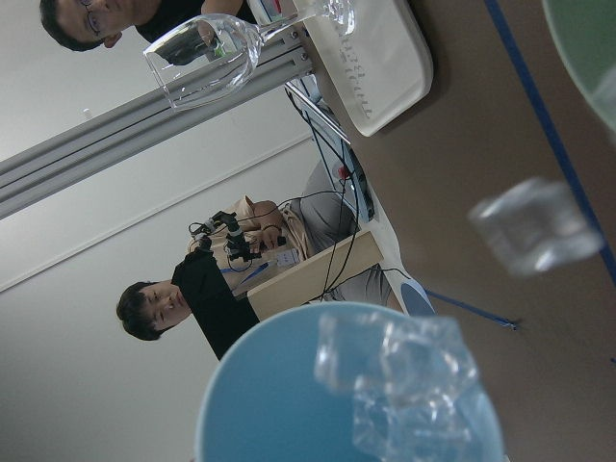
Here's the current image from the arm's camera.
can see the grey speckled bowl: false
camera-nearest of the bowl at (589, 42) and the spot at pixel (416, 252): the bowl at (589, 42)
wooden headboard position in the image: not visible
